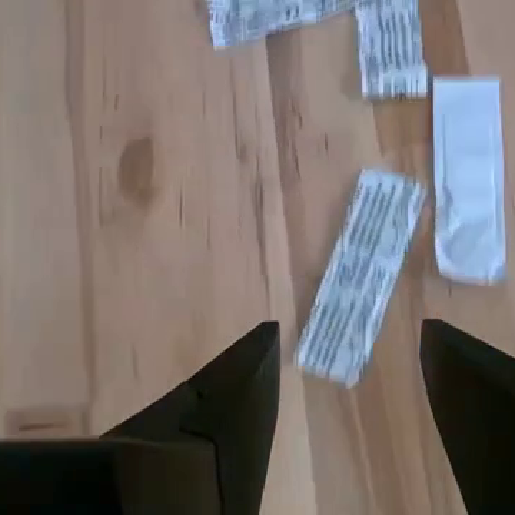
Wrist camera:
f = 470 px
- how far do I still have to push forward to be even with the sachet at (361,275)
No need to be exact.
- 81 millimeters
